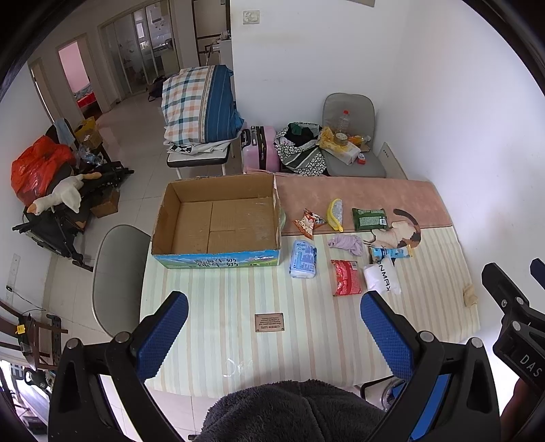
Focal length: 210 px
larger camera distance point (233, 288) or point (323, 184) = point (323, 184)
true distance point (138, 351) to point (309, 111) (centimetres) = 151.6
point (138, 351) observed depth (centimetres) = 6.0
